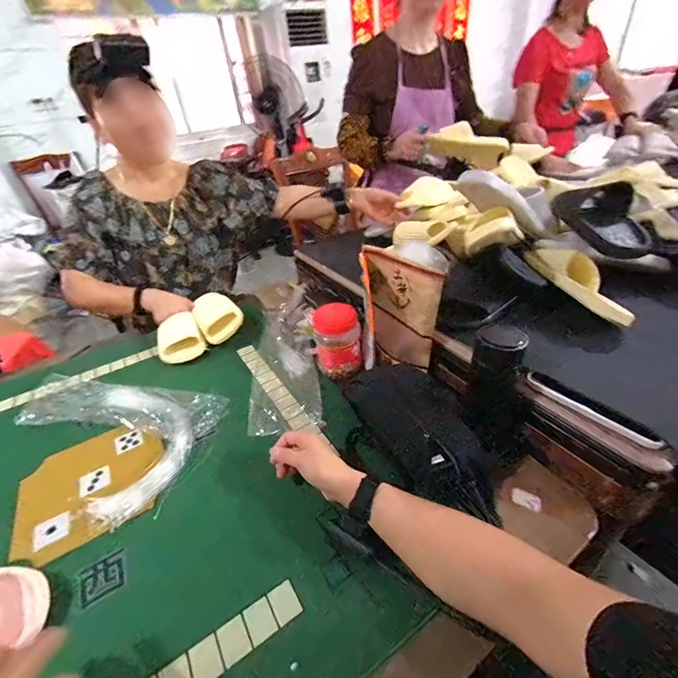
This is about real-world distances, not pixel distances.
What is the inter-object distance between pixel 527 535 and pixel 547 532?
0.091 feet

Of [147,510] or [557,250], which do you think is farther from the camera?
[557,250]

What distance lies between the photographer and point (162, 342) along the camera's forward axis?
2.698 feet

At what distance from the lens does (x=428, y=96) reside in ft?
3.582

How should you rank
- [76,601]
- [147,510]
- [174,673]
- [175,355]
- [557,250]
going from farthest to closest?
1. [175,355]
2. [557,250]
3. [147,510]
4. [76,601]
5. [174,673]

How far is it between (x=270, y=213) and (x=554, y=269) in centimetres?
72.0

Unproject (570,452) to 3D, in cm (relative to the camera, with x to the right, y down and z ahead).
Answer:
(32.0, 15.7, 48.4)

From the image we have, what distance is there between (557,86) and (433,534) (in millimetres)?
1770

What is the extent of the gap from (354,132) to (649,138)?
1.252 metres

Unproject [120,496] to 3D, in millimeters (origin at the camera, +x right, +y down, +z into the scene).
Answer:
(-324, 233, 518)

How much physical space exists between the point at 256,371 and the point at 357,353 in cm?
23.2

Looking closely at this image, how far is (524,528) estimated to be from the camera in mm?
462

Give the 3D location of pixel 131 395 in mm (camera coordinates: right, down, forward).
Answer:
(-406, 110, 687)

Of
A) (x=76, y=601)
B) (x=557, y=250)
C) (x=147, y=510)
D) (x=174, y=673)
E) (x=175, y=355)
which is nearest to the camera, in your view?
(x=174, y=673)

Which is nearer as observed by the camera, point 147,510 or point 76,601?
point 76,601

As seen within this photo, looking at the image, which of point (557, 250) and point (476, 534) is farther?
point (557, 250)

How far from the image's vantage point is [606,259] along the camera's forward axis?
2.104ft

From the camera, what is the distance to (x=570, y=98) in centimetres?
144.8

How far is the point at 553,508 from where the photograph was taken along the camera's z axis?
47.6cm

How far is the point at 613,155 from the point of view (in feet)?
4.988

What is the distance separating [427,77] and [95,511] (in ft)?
4.416

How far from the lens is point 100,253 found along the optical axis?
2.914 feet

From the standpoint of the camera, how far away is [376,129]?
106.3cm
